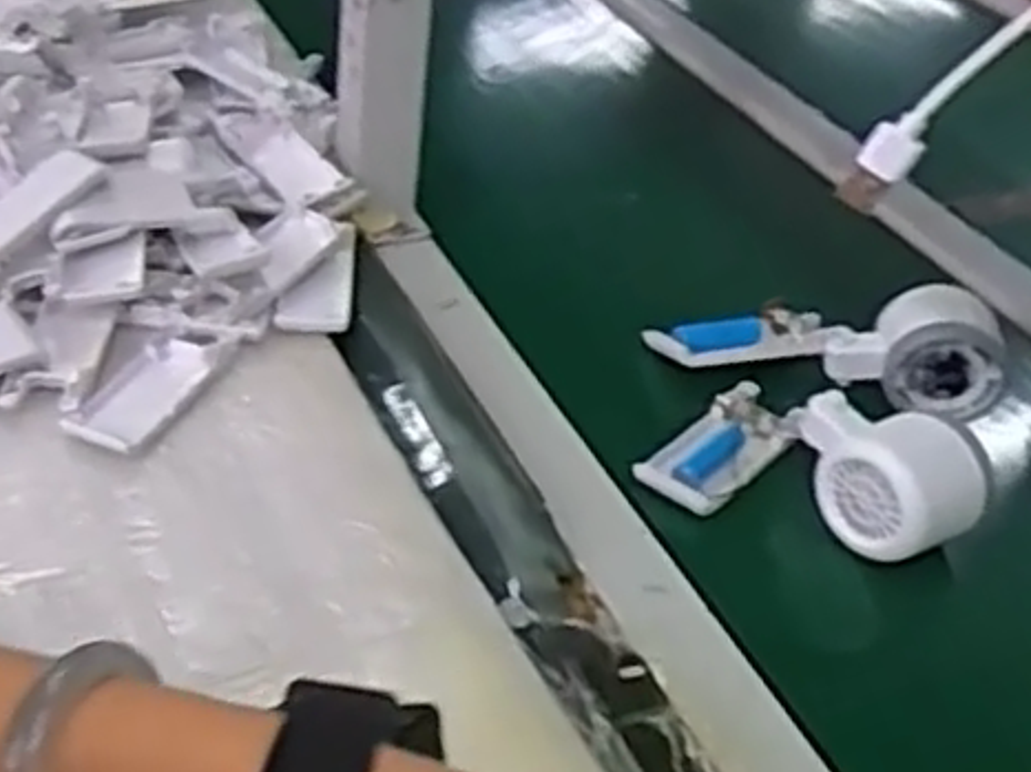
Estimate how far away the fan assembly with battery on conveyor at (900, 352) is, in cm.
70.7
